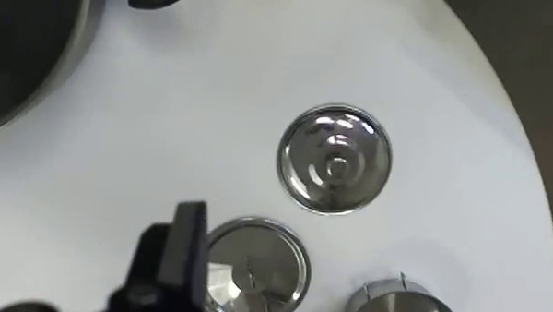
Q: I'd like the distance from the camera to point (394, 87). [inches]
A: 21
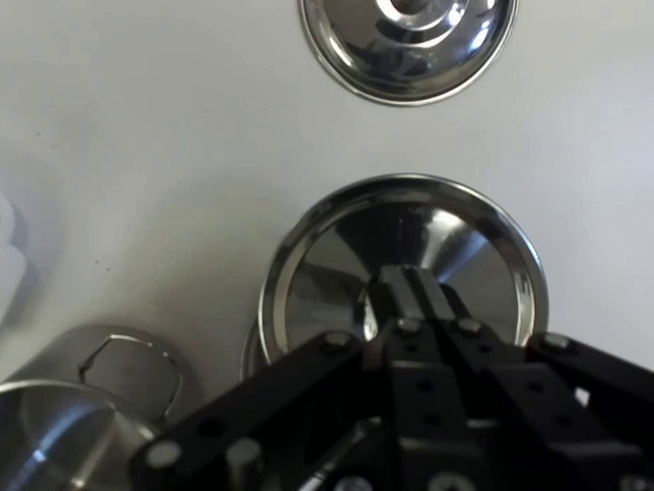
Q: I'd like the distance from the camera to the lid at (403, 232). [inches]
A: 7
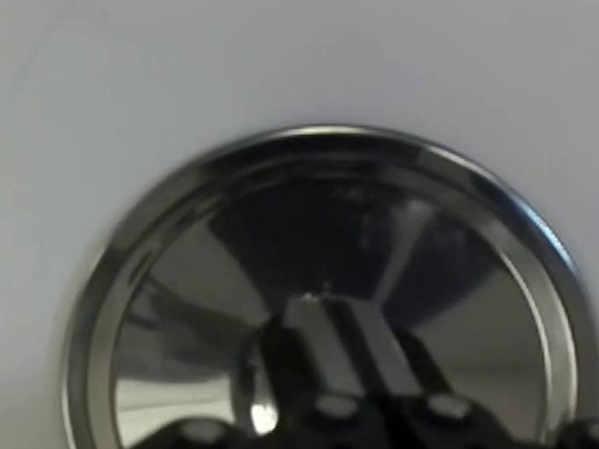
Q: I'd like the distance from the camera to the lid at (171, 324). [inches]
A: 7
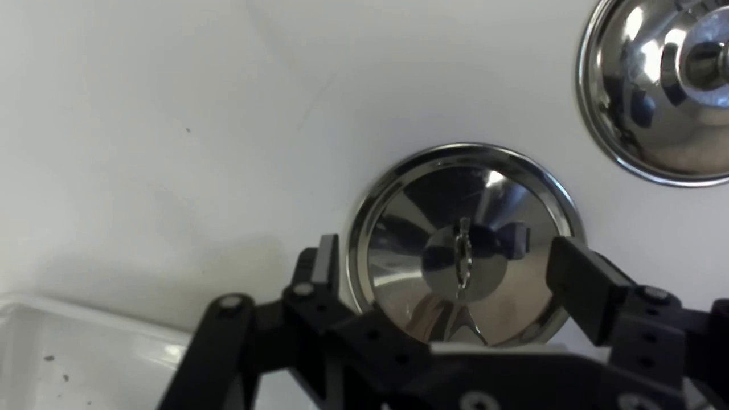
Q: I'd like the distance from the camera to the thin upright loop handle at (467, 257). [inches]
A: 7
